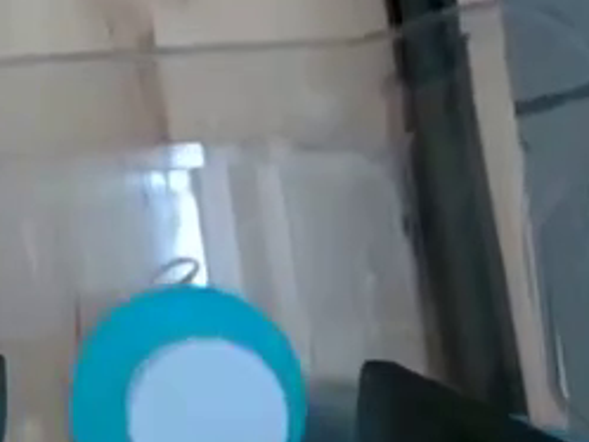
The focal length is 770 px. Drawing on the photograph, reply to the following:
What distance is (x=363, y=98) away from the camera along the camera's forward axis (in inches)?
12.93

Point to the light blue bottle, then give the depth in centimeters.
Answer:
(188, 405), 13.4 centimeters

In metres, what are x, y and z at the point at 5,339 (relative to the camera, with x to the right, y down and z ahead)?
(-0.110, 0.045, 0.278)

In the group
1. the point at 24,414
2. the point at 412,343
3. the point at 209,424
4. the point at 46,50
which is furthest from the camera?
the point at 412,343

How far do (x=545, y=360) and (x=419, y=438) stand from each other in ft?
0.784

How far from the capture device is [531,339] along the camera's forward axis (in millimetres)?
315

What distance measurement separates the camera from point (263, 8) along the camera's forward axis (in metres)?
0.323

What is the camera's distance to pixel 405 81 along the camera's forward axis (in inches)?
13.07

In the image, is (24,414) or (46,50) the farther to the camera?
(46,50)

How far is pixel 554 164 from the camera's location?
1.102 ft

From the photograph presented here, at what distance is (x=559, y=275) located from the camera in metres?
0.328

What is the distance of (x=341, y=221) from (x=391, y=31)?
0.267ft

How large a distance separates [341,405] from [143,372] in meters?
0.174

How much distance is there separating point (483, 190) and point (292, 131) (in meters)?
0.076

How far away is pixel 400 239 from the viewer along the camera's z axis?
324 mm

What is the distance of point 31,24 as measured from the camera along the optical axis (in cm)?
29.7

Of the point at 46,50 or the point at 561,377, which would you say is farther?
the point at 561,377

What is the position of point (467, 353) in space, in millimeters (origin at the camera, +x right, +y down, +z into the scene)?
(64, 52, 317)
